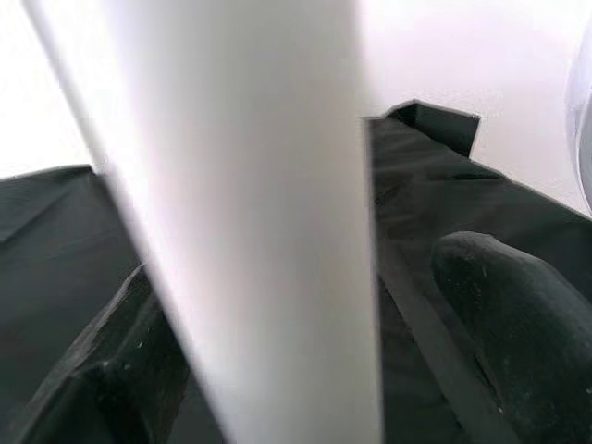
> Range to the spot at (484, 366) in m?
0.087 m
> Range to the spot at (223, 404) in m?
0.068 m
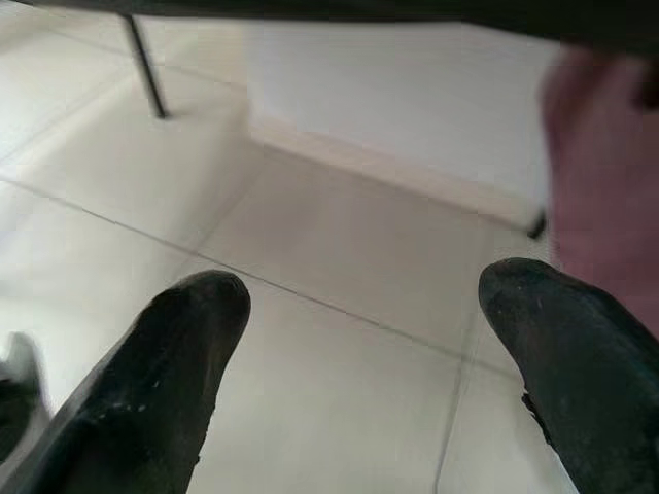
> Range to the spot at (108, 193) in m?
0.891 m
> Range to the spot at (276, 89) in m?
0.855 m
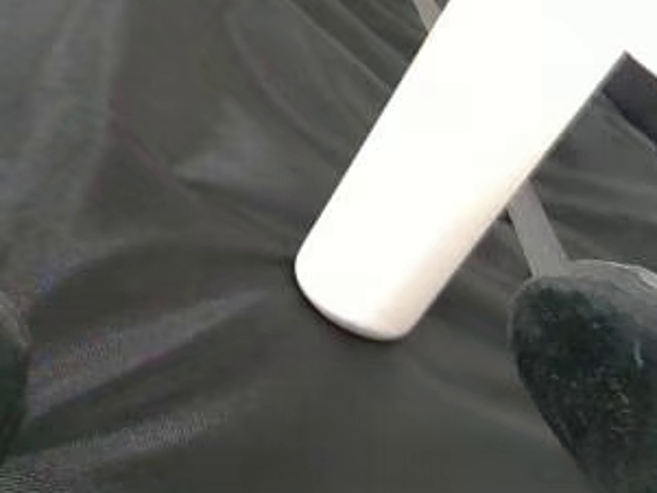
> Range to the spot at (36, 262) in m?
0.128 m
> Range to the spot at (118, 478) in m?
0.108 m
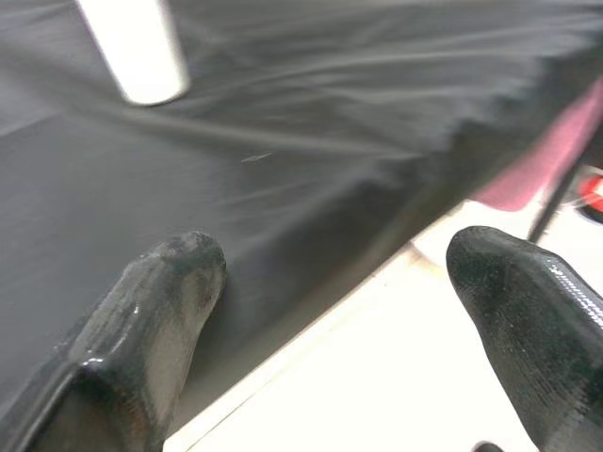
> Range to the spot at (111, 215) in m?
0.136 m
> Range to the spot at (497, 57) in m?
0.233 m
